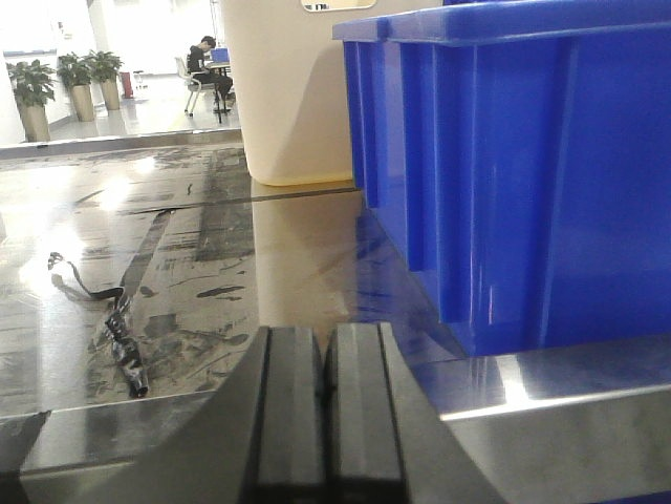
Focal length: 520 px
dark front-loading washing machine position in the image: not in this picture
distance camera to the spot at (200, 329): 32 centimeters
